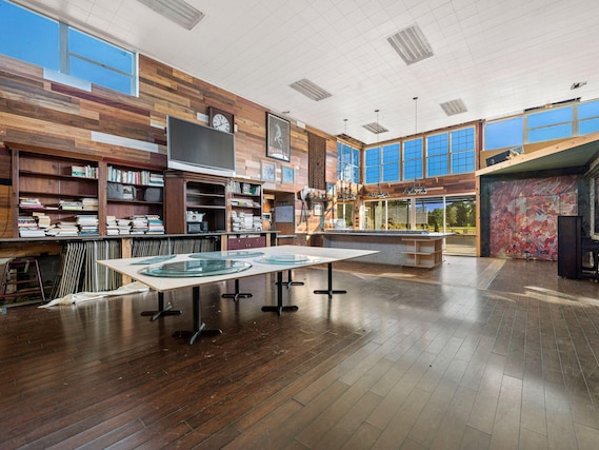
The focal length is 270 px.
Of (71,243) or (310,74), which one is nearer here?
(71,243)

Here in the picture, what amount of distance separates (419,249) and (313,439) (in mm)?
6121

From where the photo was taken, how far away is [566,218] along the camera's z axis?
5.14 meters

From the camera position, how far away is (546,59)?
554 centimetres

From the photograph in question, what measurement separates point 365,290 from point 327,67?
4.76 metres

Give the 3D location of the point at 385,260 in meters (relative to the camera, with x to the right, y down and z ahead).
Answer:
(2.32, 0.96, 7.23)

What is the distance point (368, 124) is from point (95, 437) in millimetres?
9812

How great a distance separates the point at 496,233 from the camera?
840cm

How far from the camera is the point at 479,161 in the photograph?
900 centimetres

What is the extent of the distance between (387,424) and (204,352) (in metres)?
1.54

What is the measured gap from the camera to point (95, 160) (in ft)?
14.5

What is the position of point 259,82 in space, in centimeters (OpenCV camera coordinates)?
(-94, -339, 649)

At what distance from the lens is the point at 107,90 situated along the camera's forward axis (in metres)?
4.89

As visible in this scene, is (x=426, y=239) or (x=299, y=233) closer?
(x=426, y=239)

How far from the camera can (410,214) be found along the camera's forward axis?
430 inches

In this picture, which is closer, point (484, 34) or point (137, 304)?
point (137, 304)

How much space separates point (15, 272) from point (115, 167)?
6.89 feet

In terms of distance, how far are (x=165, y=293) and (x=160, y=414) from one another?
2.92 metres

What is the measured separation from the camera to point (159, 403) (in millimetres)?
1642

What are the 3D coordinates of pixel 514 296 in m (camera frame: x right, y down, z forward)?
(3.13, 1.04, 3.91)

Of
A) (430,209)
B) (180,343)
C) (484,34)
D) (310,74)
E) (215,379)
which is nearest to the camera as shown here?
(215,379)

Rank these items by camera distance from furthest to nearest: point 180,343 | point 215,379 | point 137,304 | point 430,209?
point 430,209
point 137,304
point 180,343
point 215,379

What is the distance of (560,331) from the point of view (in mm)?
2633
